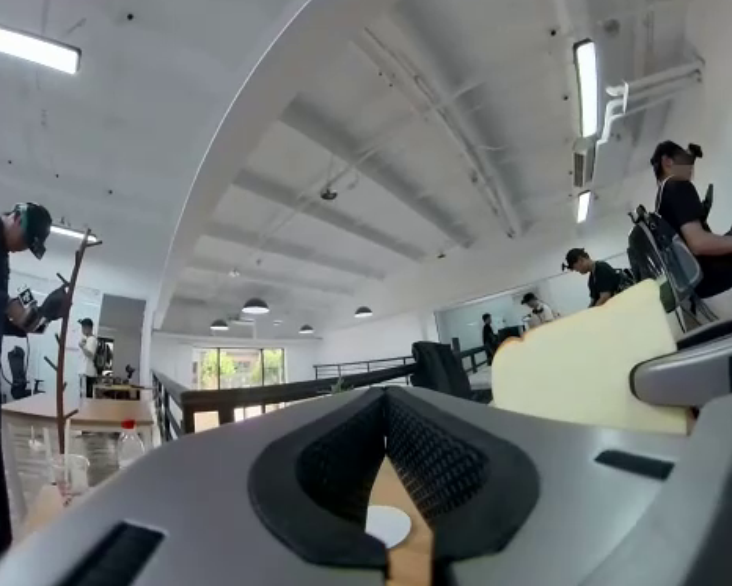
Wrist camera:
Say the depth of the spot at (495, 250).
In camera coordinates, the spot at (495, 250) has a depth of 5.39 meters.
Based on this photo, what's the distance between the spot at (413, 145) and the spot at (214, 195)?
The spot at (413, 145) and the spot at (214, 195) are 2.58 meters apart.
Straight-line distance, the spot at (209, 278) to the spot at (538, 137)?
The segment joining the spot at (209, 278) and the spot at (538, 137) has a length of 7.32 meters.
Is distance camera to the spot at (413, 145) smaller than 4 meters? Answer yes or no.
yes
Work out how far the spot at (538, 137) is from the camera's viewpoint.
In camera coordinates, the spot at (538, 137) has a depth of 2.43 meters.
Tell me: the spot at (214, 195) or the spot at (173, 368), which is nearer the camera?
Comparing the spot at (214, 195) with the spot at (173, 368), the nearer to the camera is the spot at (214, 195).
